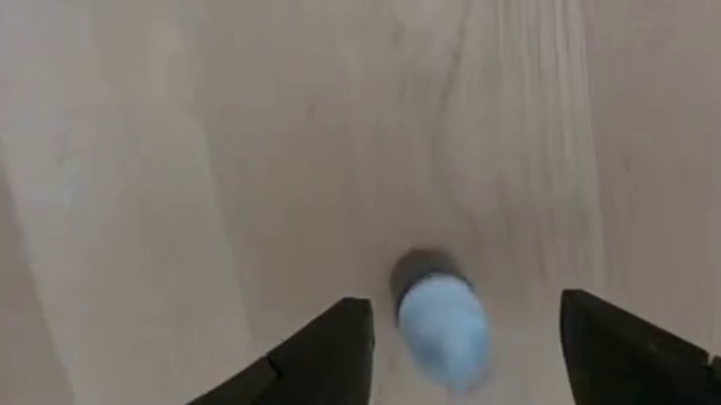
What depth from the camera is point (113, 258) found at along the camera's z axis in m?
0.128

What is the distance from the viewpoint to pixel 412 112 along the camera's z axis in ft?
0.402

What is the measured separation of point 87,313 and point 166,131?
4.7cm

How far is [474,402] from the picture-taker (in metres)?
0.133

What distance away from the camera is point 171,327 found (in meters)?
0.130

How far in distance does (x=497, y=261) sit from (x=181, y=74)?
85mm

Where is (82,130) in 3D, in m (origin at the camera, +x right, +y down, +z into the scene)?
(-0.061, -0.016, 0.124)

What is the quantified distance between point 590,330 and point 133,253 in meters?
0.101

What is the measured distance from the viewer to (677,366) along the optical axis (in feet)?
0.212

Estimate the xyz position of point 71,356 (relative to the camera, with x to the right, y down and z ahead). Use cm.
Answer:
(-6.8, 3.7, 13.2)

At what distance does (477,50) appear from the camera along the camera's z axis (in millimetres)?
120

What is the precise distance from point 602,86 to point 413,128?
4.6 cm

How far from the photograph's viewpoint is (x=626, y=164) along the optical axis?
12.3 centimetres

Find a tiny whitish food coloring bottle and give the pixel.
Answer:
(439,327)

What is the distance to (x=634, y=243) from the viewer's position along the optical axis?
0.126m
